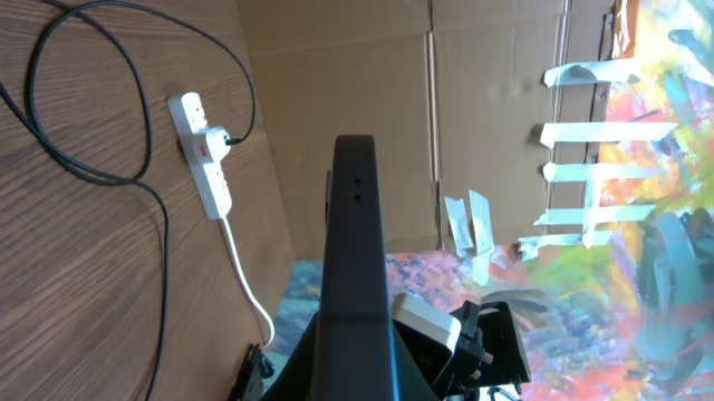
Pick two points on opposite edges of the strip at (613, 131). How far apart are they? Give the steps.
True size ≈ 34.3 cm
Edges: (541, 136), (675, 127)
Size in the image = √((675 − 541)² + (136 − 127)²) = 134 px
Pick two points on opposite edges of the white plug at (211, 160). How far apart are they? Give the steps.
True size ≈ 20.4 cm
Edges: (189, 93), (228, 211)
Size in the image = √((228 − 189)² + (211 − 93)²) = 124 px
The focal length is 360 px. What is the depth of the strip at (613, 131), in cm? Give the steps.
Distance from the camera = focal length × true size ÷ size in the image = 360 × 34.3 ÷ 134 = 92.1 cm
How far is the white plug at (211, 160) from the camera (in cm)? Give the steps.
Distance from the camera = focal length × true size ÷ size in the image = 360 × 20.4 ÷ 124 = 59.2 cm
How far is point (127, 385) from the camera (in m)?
0.403
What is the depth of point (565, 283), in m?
1.140
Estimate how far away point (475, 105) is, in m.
0.927
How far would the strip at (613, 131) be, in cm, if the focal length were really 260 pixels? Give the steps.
Distance from the camera = focal length × true size ÷ size in the image = 260 × 34.3 ÷ 134 = 66.6 cm
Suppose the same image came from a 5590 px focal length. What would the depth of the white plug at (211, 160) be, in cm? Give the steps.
Distance from the camera = focal length × true size ÷ size in the image = 5590 × 20.4 ÷ 124 = 919.6 cm
